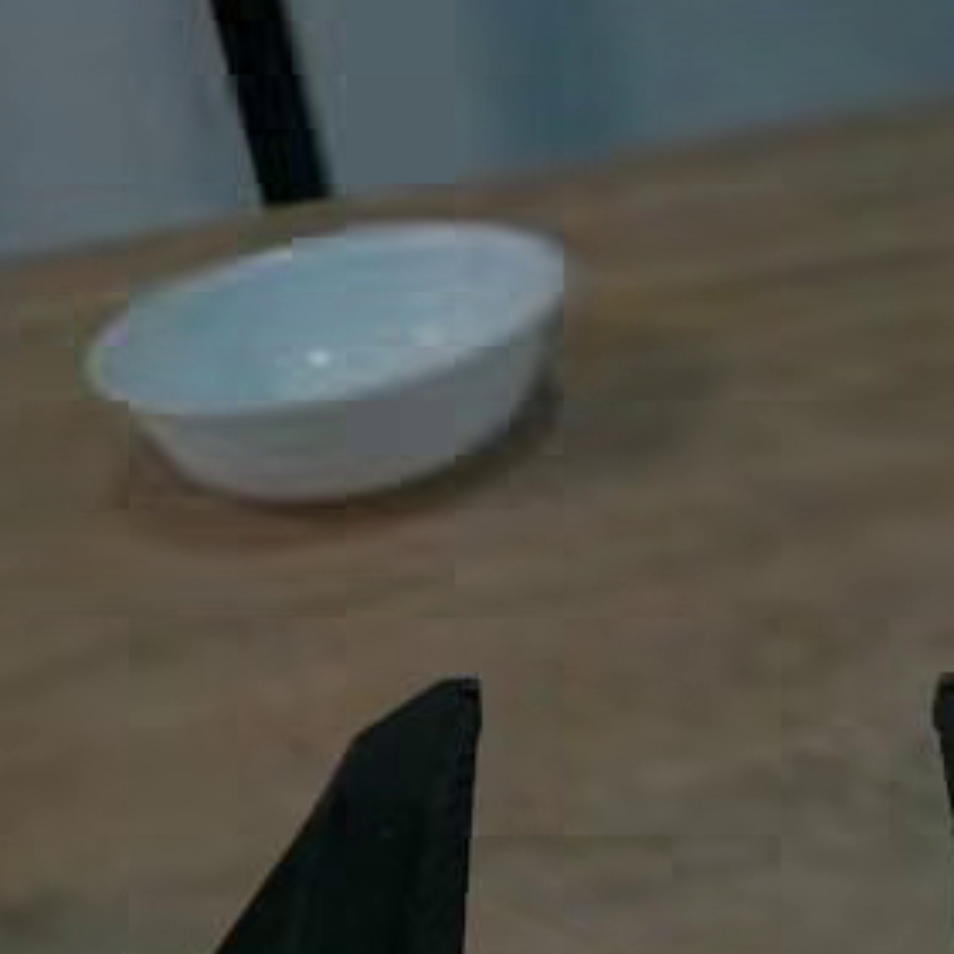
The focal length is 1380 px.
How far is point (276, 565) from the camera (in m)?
0.372
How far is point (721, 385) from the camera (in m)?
0.437
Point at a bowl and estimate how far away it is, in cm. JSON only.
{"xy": [249, 361], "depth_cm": 46.1}
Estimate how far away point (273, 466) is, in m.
0.397
